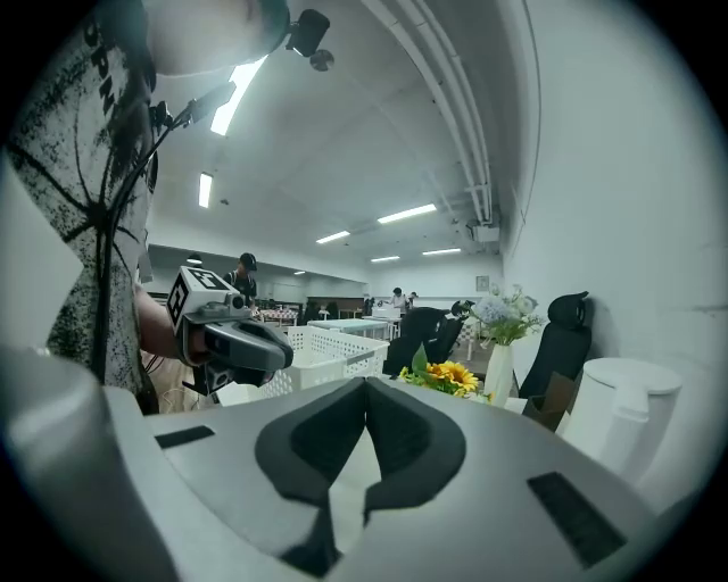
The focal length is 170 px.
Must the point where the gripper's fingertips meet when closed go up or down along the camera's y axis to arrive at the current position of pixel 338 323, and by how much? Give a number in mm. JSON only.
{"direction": "down", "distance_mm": 462}

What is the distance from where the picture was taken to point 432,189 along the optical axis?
337.0 cm

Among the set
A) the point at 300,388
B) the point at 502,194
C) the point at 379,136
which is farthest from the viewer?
the point at 502,194

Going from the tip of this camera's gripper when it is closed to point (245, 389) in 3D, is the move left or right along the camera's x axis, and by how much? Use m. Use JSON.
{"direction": "left", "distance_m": 0.391}

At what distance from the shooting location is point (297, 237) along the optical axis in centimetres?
561.7

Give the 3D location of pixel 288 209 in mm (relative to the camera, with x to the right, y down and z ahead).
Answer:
(-2253, -2389, 4500)

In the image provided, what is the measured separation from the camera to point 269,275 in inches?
224.10

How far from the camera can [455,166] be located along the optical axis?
2.50 meters

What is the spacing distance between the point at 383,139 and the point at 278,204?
3336mm

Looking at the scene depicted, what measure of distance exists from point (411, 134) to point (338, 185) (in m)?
2.02

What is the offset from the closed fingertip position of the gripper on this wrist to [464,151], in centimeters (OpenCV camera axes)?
(110.2, -160.4, 133.3)

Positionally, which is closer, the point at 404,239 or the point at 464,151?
the point at 464,151

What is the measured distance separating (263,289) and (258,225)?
2.22 m

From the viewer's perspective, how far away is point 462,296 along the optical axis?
5717 mm

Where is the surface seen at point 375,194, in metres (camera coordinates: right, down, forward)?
(0.245, -2.328, 3.823)

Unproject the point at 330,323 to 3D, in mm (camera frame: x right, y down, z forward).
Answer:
(-566, 512, 2708)

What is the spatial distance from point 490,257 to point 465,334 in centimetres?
386.4

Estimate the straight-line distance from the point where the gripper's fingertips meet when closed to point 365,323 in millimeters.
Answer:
2826

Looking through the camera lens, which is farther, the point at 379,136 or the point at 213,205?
the point at 213,205

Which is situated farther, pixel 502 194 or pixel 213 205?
pixel 213 205

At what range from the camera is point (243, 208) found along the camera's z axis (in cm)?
413.1

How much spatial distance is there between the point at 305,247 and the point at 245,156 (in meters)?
3.61

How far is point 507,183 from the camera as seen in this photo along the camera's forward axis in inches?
79.62

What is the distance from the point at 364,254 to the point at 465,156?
5609 millimetres

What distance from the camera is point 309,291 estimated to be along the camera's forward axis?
20.356 ft

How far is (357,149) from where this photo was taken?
2.52 meters

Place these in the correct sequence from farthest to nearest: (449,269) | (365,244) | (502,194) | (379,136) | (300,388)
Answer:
(365,244), (449,269), (502,194), (379,136), (300,388)
